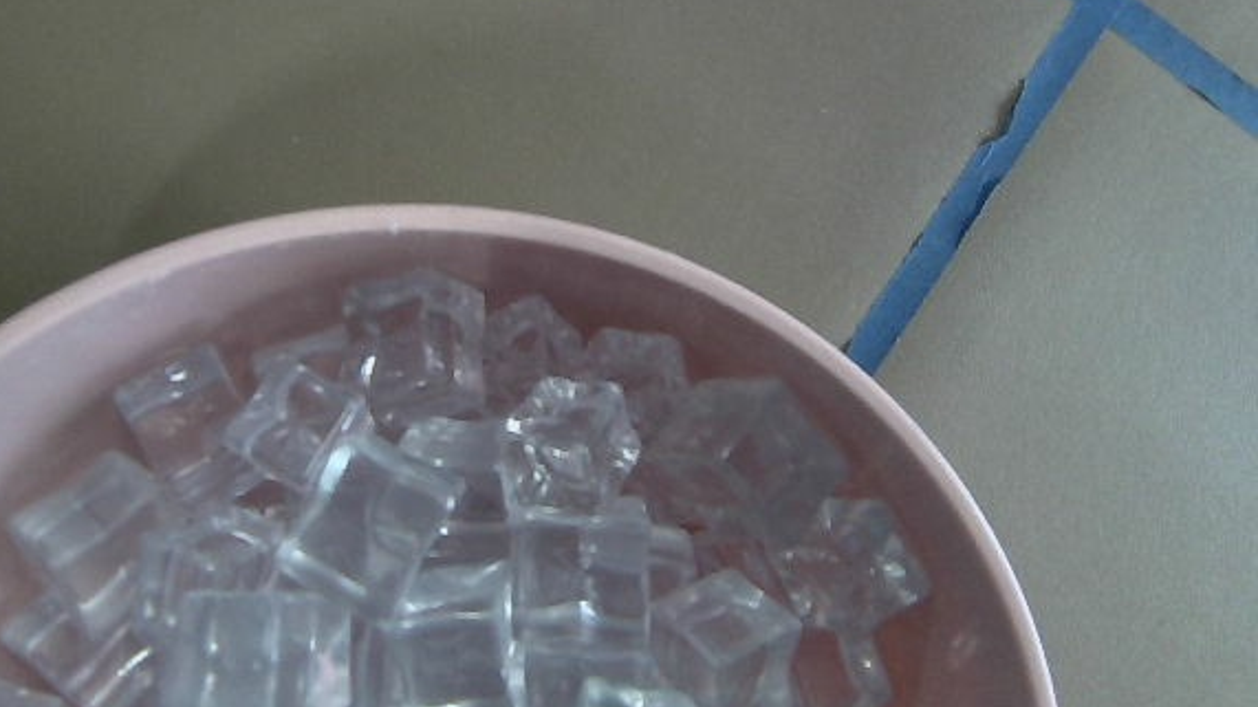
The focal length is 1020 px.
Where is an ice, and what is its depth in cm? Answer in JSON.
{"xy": [569, 454], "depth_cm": 18.5}
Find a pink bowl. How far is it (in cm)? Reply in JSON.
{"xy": [12, 417], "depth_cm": 16.6}
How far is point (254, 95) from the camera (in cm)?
23.7
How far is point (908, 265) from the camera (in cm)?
25.5
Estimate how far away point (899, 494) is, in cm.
16.8
